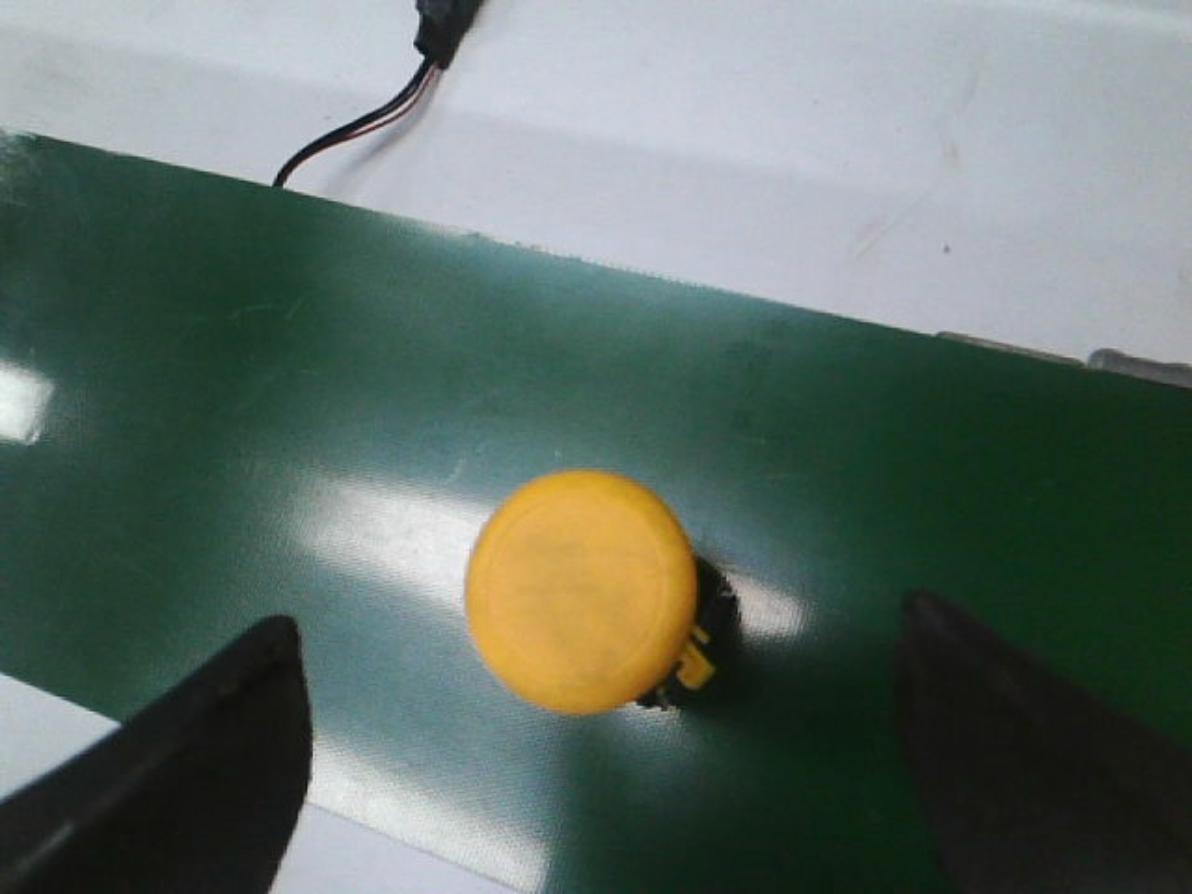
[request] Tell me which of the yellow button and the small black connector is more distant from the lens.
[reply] small black connector
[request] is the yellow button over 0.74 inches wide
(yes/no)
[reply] Yes
